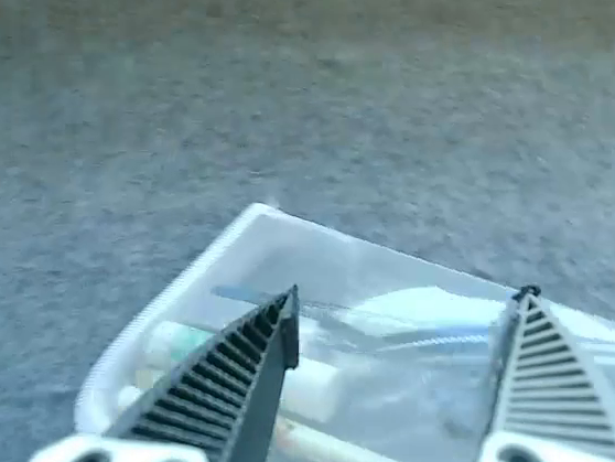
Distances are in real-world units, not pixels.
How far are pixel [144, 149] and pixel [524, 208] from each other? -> Around 22.7cm, point to point.
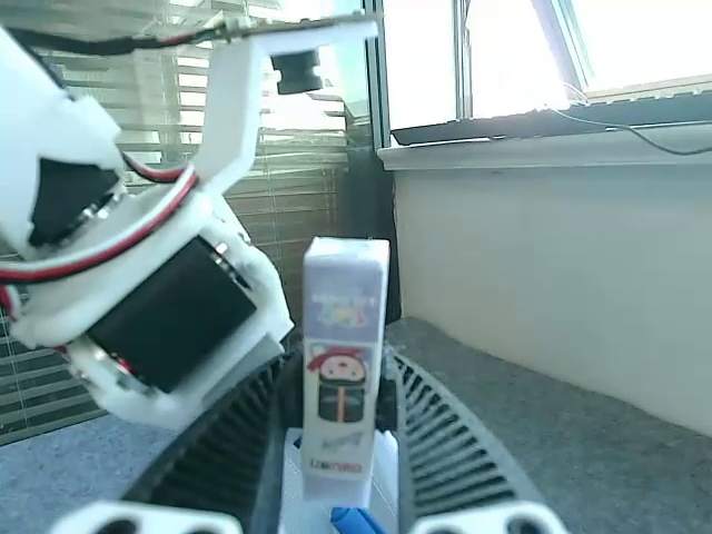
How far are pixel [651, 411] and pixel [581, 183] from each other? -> Around 23.6cm, point to point.
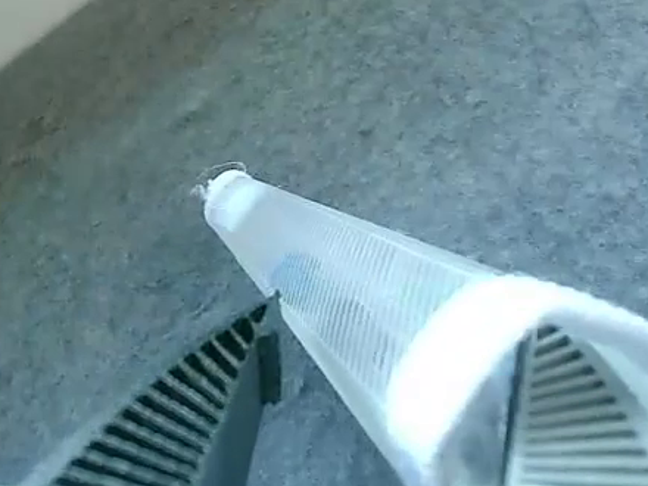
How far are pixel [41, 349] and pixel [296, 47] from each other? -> Around 21.6cm, point to point.
